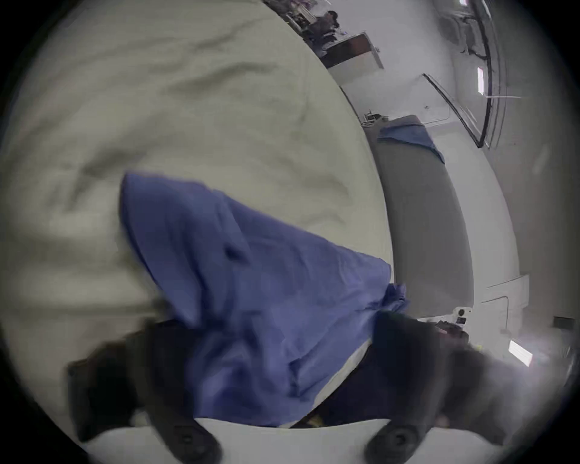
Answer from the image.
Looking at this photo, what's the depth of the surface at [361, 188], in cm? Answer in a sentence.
The surface at [361, 188] sits 48.0cm from the camera.

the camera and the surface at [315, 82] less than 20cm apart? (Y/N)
N.

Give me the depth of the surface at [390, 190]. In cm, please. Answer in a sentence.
From where the picture was taken, the surface at [390, 190] is about 100.1cm away.

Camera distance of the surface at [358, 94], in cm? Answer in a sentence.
From where the picture was taken, the surface at [358, 94] is about 531.5cm away.

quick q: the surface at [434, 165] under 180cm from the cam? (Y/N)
Y.

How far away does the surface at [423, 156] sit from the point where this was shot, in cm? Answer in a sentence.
The distance between the lens and the surface at [423, 156] is 87.7cm.

